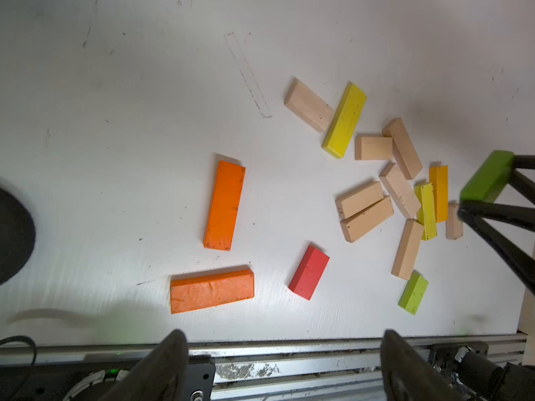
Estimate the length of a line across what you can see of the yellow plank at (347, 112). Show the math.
Physical span ≈ 9.1 cm
Edges: (331, 154), (358, 88)
Span in pixels = √((358 - 331)² + (154 - 88)²) = 71 px
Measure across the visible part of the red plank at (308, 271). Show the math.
Physical span ≈ 5.9 cm
Edges: (298, 294), (319, 250)
Span in pixels = √((319 - 298)² + (294 - 250)²) = 49 px
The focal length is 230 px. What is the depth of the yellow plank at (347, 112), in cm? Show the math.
Depth = focal length · physical span / span in pixels = 230 · 9.1 / 71 = 29.5 cm
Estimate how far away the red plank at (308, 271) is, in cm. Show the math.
Depth = focal length · physical span / span in pixels = 230 · 5.9 / 49 = 27.7 cm
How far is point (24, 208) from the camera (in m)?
0.194
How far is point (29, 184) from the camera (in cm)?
19.5
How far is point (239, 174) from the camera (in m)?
0.254
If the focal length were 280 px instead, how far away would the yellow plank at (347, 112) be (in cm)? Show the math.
Depth = focal length · physical span / span in pixels = 280 · 9.1 / 71 = 35.9 cm
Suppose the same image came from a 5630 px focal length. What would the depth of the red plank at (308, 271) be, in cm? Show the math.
Depth = focal length · physical span / span in pixels = 5630 · 5.9 / 49 = 677.9 cm
